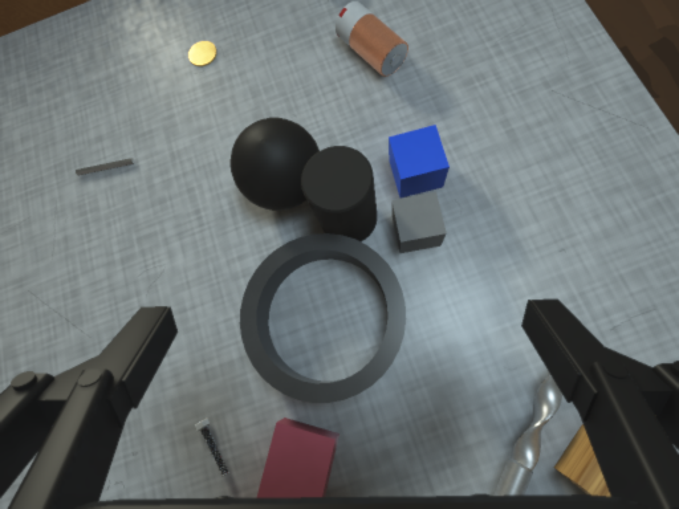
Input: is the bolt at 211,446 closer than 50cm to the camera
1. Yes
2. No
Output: 1
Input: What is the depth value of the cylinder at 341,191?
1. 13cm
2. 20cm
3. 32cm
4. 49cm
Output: 2
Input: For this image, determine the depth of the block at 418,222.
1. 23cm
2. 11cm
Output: 1
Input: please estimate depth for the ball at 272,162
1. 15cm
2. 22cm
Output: 2
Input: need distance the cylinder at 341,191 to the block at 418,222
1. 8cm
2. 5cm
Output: 2
